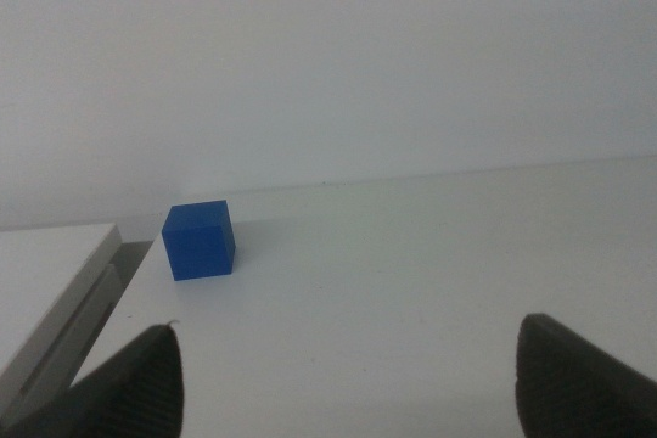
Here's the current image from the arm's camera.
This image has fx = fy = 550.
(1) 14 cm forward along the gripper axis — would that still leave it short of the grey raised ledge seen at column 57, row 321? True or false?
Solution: True
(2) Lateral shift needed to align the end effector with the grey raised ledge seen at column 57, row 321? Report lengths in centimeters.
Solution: The horizontal offset in the image from the tool tip to the grey raised ledge seen at column 57, row 321 is 23.0 cm left.
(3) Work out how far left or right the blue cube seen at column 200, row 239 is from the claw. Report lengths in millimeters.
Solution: Lining my fingers up with the blue cube seen at column 200, row 239 takes a sideways move of 114 mm left.
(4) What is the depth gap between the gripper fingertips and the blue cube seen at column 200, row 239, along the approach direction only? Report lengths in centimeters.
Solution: The approach-axis offset between the TCP and the blue cube seen at column 200, row 239 is 33.0 cm.
